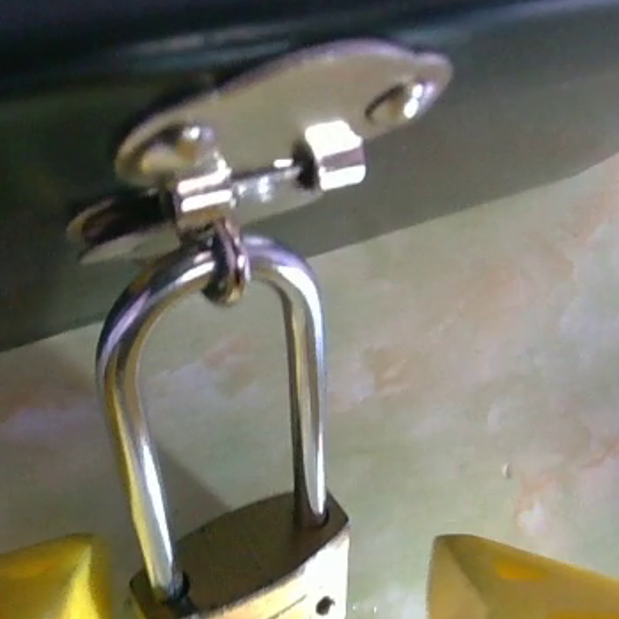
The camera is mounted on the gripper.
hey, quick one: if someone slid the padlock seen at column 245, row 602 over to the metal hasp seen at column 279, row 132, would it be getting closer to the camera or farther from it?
Closer.

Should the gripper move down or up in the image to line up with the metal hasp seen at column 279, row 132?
Up.

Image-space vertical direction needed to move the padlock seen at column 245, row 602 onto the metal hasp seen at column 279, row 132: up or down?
Up.

